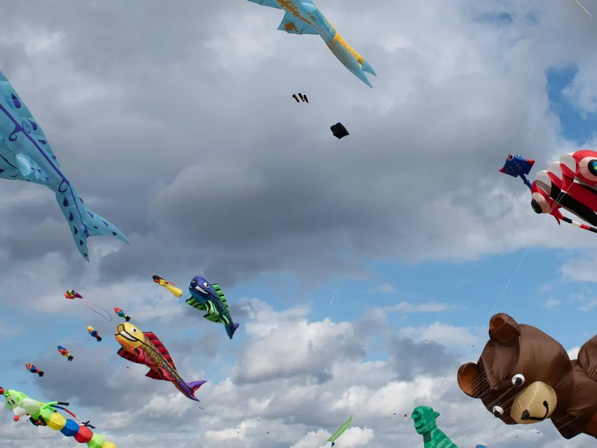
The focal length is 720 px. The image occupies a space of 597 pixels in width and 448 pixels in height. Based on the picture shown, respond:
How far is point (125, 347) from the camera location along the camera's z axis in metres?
27.5

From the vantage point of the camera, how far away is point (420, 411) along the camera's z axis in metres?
20.6

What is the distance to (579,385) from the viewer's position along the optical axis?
14.7m

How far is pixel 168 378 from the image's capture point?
29045 mm

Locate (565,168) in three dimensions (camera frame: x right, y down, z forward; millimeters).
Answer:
(5832, -1210, 15015)

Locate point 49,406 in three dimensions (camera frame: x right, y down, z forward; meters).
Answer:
(-8.32, 6.23, 27.12)

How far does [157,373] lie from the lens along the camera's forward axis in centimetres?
2871

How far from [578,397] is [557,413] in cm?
62

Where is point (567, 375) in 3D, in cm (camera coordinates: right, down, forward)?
(570, 322, 1478)

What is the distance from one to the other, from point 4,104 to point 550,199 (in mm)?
12447

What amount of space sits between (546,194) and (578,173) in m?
0.93

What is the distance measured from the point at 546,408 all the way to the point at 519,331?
5.46ft

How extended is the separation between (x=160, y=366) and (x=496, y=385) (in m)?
16.5

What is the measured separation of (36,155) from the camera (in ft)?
60.7

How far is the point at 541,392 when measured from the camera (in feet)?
47.7

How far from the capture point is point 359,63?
59.4 ft

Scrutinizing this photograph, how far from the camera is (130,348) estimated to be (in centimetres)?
2755

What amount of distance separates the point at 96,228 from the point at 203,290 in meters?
5.96
